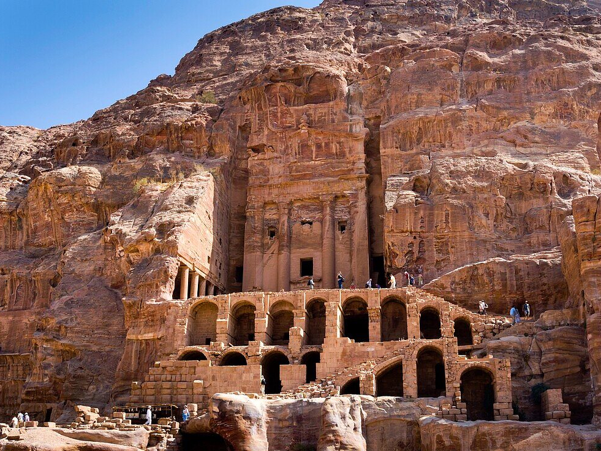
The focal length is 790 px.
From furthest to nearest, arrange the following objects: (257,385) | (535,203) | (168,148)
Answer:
1. (168,148)
2. (535,203)
3. (257,385)

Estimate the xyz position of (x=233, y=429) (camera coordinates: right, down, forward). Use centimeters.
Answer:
(-311, 943, 3658)

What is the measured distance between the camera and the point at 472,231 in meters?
50.8

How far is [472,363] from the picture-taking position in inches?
1558

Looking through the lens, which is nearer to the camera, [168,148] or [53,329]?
[53,329]

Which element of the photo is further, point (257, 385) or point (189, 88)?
point (189, 88)

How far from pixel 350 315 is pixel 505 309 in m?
9.80

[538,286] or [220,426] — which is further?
[538,286]

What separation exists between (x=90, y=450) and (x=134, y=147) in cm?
3104

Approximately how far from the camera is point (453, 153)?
183 ft

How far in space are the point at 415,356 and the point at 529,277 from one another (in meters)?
9.57

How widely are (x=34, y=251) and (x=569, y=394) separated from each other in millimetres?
39609

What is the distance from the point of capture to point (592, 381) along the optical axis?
1439 inches

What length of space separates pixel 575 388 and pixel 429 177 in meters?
20.0

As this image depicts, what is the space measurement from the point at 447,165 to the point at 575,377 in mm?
19192

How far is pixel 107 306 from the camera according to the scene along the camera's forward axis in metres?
50.5

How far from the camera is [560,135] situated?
181ft

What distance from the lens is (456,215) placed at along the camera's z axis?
2012 inches

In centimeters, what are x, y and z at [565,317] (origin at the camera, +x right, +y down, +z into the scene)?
(1369, 474, 4075)

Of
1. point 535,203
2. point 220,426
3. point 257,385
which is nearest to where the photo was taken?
point 220,426

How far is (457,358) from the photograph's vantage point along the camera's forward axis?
132ft

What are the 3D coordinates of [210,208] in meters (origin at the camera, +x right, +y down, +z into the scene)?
(-6.34, -1.23, 55.85)

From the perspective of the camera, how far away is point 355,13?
7724 centimetres
